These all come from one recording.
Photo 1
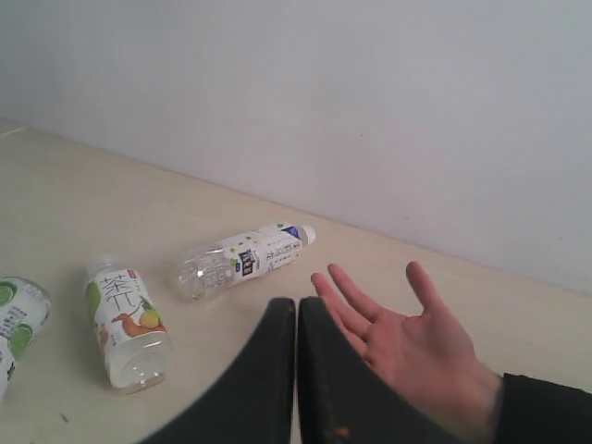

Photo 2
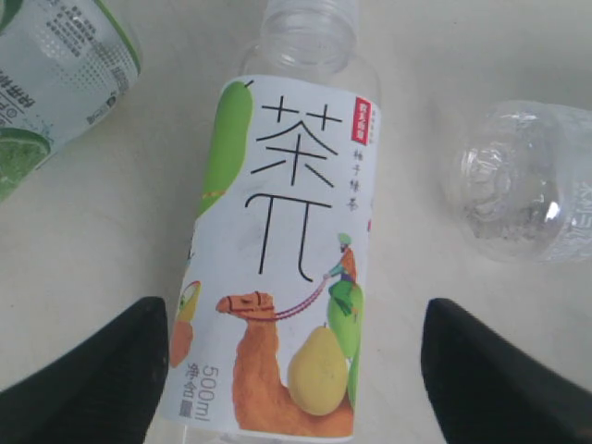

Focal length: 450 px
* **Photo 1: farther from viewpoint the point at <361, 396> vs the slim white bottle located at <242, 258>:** slim white bottle located at <242, 258>
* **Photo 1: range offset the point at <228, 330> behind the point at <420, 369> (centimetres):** 12.7
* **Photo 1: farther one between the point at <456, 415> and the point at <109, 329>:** point at <109, 329>
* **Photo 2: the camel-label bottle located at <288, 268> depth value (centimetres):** 13.7
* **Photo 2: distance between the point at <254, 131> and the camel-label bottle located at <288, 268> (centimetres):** 4.6
